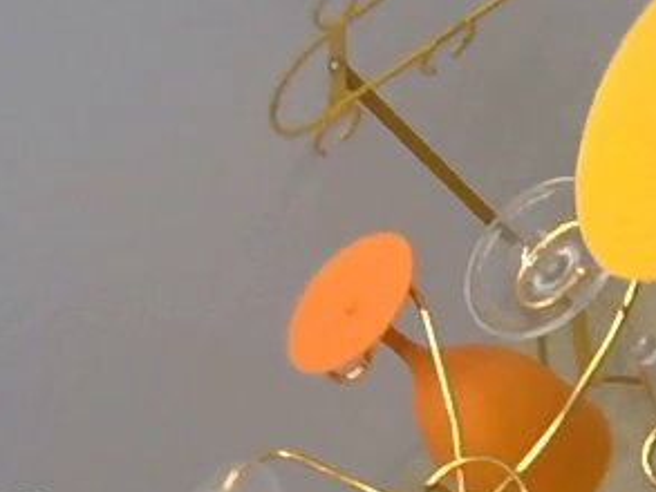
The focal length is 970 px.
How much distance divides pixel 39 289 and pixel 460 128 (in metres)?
0.339

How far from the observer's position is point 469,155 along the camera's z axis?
77.7 centimetres

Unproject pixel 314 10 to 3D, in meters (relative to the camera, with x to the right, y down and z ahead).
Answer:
(-0.008, -0.159, 0.683)

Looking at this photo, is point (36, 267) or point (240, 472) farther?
point (36, 267)

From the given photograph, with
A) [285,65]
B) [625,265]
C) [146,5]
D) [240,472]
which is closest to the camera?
[625,265]

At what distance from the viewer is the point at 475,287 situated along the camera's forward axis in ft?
1.272

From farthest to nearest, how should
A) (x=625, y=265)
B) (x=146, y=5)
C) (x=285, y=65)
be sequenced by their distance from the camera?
(x=285, y=65), (x=146, y=5), (x=625, y=265)

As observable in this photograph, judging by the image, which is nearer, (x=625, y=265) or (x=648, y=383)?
(x=625, y=265)

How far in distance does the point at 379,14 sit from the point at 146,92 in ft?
0.582

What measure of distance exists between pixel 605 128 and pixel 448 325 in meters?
0.592

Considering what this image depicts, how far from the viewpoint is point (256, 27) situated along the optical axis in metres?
0.668

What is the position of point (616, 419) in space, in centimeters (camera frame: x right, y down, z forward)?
(21.9, 13.1, 71.2)

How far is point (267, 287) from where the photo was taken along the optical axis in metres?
0.727

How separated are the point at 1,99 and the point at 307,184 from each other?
0.719 ft

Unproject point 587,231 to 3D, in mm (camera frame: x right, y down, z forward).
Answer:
(62, -3, 228)

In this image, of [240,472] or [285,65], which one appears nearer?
[240,472]

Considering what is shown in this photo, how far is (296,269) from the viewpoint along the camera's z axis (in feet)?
2.413

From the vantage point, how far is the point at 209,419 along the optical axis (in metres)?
0.736

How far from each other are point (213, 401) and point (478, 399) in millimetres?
350

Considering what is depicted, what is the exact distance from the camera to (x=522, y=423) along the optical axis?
42.8 centimetres

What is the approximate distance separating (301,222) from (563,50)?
0.259m

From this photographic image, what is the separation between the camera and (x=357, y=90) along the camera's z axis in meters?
0.554

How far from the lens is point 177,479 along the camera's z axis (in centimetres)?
73.8
